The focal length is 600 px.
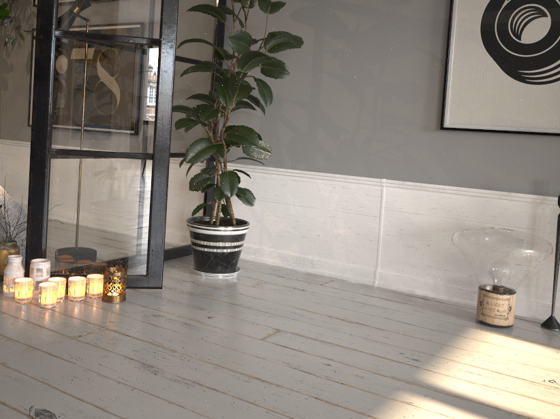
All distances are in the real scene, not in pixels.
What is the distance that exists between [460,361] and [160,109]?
172cm

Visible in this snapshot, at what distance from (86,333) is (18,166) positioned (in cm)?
318

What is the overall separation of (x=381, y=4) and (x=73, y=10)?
164 centimetres

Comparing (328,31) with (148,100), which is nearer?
(148,100)

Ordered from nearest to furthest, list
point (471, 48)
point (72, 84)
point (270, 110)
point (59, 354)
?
point (59, 354) < point (72, 84) < point (471, 48) < point (270, 110)

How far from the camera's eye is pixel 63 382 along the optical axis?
6.27 feet

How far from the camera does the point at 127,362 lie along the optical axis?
6.89ft

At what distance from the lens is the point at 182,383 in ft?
6.46

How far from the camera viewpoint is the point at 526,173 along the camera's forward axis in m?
2.97

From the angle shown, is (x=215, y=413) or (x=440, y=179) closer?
(x=215, y=413)

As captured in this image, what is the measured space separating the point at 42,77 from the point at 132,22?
1.61 ft

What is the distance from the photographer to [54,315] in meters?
2.52

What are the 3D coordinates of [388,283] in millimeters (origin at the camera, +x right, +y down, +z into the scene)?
(596, 406, 3381)

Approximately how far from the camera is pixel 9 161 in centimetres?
511

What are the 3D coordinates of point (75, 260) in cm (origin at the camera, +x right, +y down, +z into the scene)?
(-98, 24, 289)

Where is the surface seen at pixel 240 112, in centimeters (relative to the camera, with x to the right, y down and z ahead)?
(-26, -62, 383)

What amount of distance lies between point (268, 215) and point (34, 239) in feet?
4.73

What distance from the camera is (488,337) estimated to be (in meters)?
2.67

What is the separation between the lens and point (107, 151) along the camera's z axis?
2850 millimetres

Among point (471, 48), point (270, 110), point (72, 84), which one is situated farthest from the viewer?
point (270, 110)

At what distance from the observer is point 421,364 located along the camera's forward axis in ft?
7.50

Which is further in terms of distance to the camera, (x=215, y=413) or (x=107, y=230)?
(x=107, y=230)

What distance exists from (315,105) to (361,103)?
0.97ft
